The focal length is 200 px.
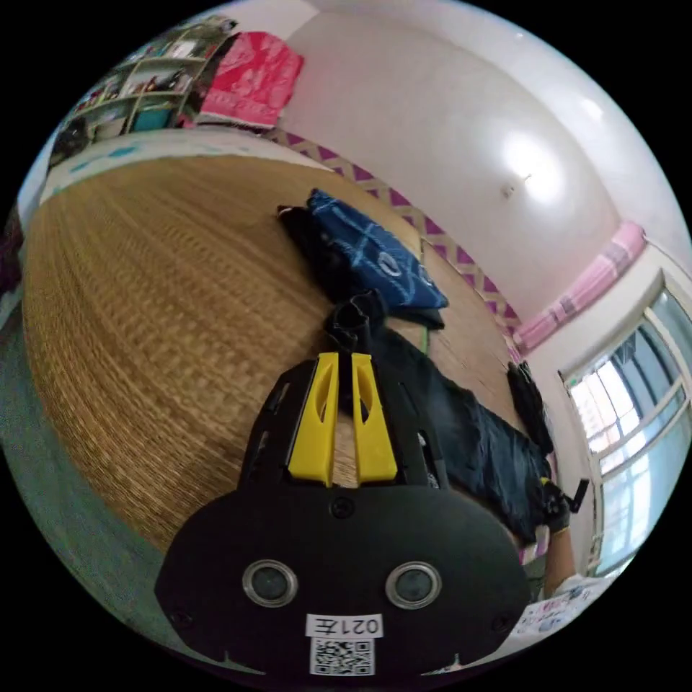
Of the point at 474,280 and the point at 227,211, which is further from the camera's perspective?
the point at 474,280

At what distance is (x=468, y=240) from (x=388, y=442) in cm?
223.6

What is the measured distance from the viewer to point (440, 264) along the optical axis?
1350mm

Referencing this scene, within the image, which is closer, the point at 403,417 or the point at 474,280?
the point at 403,417

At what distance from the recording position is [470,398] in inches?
16.81

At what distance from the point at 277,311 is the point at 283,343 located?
0.165 ft

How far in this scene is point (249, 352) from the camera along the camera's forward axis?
0.656 feet

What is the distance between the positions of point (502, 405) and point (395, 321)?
0.553 m

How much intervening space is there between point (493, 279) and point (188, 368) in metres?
2.439

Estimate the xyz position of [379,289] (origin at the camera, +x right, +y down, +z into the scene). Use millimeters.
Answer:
(46, -101, 320)

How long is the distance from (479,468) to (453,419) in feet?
0.426

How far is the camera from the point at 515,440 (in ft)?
1.699

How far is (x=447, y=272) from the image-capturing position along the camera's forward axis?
4.320 feet

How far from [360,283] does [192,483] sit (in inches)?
12.48

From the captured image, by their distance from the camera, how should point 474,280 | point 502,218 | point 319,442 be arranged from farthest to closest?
point 474,280
point 502,218
point 319,442

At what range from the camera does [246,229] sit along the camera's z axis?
0.312 metres

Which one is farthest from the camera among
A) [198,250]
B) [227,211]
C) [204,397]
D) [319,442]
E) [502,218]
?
[502,218]

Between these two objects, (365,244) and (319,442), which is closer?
(319,442)

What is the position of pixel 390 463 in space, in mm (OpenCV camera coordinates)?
(13, 39, 63)

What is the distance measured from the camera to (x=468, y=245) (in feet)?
5.444

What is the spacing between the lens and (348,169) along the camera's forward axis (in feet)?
4.789

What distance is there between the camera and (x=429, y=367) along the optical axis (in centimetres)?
37.1

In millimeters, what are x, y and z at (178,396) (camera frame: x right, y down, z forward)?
(-150, 39, 136)
